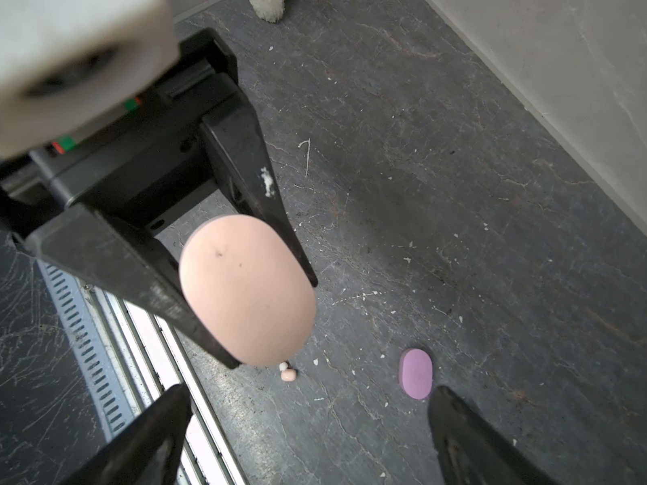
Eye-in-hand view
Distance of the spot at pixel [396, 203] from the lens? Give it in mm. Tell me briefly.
The distance between the lens and the spot at pixel [396, 203] is 459 mm.
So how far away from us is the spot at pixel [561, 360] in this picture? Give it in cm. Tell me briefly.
Looking through the camera, the spot at pixel [561, 360] is about 41.5 cm away.
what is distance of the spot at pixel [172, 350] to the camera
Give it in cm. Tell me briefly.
The spot at pixel [172, 350] appears at a camera distance of 38.3 cm.
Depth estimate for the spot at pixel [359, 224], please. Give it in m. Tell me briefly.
The camera sees the spot at pixel [359, 224] at a depth of 0.446 m.
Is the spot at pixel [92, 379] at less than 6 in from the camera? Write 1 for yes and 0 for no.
0
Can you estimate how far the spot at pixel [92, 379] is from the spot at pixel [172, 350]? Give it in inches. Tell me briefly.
Going straight from the spot at pixel [172, 350] to the spot at pixel [92, 379] covers 4.4 in.
